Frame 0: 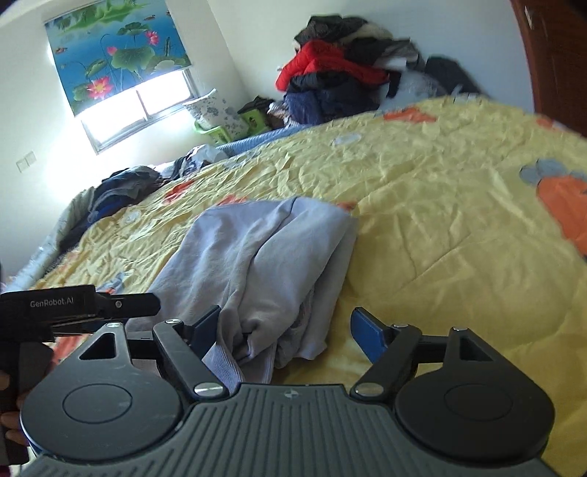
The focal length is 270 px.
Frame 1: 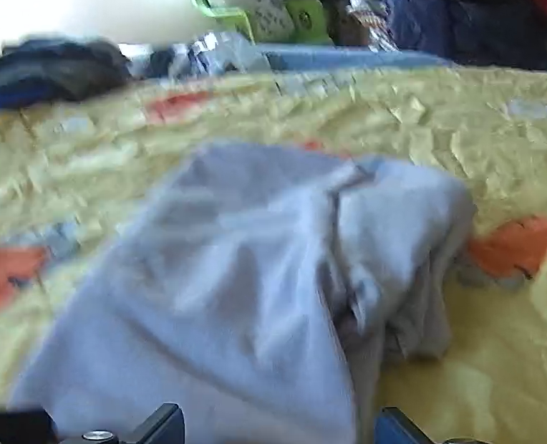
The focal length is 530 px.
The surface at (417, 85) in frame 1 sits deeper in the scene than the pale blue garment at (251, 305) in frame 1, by 41.2 cm.
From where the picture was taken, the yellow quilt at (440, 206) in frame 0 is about 22.1 cm away.
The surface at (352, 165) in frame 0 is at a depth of 36.9 cm.
